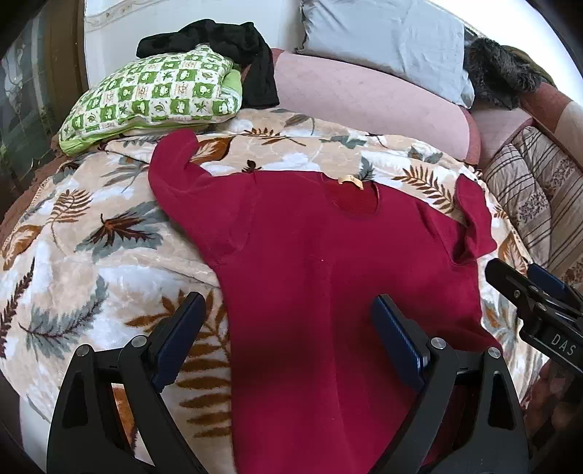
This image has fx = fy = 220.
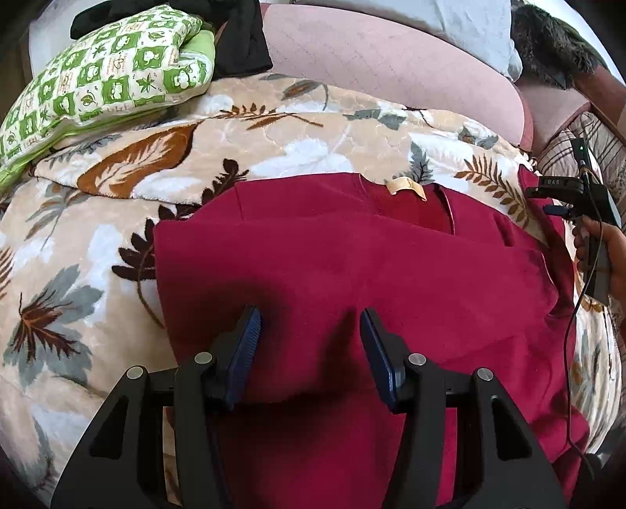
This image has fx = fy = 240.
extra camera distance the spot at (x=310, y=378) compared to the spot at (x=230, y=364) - 43 millimetres
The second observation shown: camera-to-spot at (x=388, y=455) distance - 97 millimetres
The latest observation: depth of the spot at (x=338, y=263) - 140 millimetres
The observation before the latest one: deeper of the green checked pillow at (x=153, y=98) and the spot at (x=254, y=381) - The green checked pillow at (x=153, y=98)
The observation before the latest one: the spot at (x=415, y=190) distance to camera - 415 millimetres
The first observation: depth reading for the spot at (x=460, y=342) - 190 millimetres
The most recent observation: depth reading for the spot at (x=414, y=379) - 69 millimetres
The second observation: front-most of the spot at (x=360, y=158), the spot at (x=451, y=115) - The spot at (x=360, y=158)
